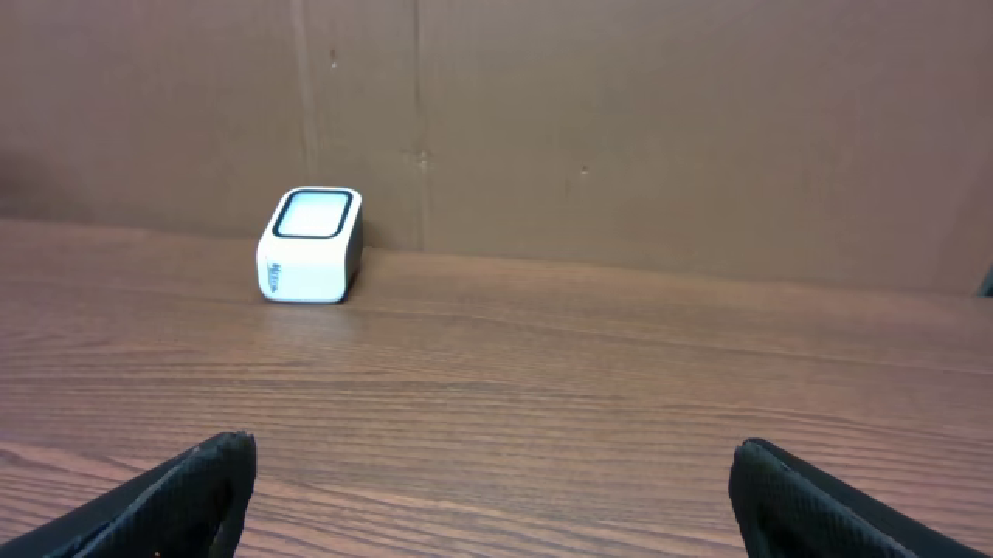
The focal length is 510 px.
Q1. How far should the hand move laterally to line up with the small white barcode scanner at [312, 245]?
A: right: 18.0 cm
B: left: 18.0 cm
A1. B

Q2. How far in front of the end effector tip, along its axis, is the small white barcode scanner at [312, 245]?
A: 65.8 cm
B: 39.3 cm
A2. B

